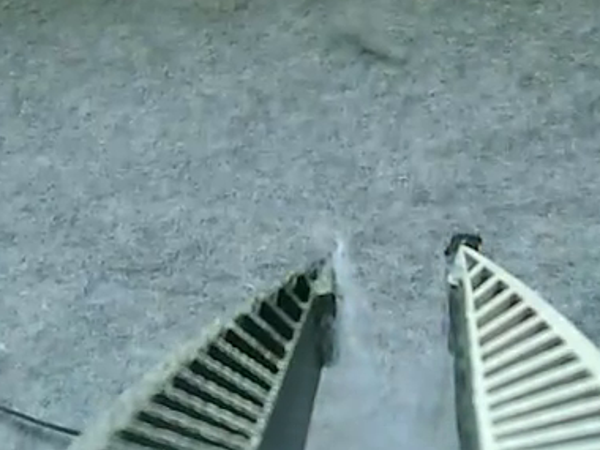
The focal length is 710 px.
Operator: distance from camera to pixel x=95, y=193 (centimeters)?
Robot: 29.2 cm.
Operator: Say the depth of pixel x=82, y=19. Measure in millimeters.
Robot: 352 mm.
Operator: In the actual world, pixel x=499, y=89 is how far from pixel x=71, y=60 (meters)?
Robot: 0.198 m.
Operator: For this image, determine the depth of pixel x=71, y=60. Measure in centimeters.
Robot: 33.8 cm.
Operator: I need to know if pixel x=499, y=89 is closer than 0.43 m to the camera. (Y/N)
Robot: Y.
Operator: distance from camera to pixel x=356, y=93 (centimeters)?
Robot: 28.6 cm.
